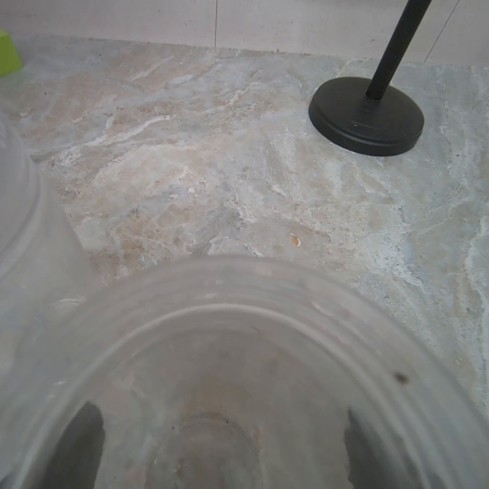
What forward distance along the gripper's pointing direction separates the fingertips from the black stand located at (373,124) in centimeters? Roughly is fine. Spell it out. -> Twenty-three centimetres
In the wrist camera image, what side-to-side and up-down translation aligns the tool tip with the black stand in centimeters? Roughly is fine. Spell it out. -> Right by fifteen centimetres, up by eight centimetres
